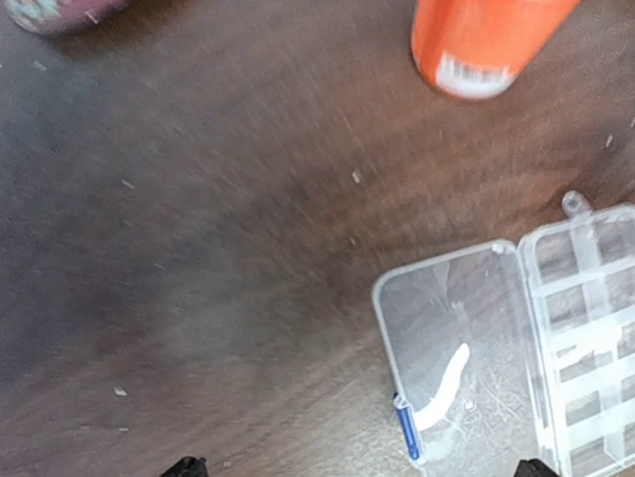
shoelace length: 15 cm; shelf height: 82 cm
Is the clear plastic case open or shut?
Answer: Open
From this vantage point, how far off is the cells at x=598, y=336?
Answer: Looks like 16.2 cm.
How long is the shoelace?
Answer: 15 cm
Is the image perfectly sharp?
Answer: No, it's a bit soft and blurry
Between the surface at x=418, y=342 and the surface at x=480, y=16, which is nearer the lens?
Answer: The surface at x=480, y=16, by the look of it.
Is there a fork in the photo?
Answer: No, there is no fork in view.
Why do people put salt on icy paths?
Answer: Salt lowers the freezing point of water, which helps the ice melt.
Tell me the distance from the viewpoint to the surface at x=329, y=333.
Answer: Looks like 17.9 cm.
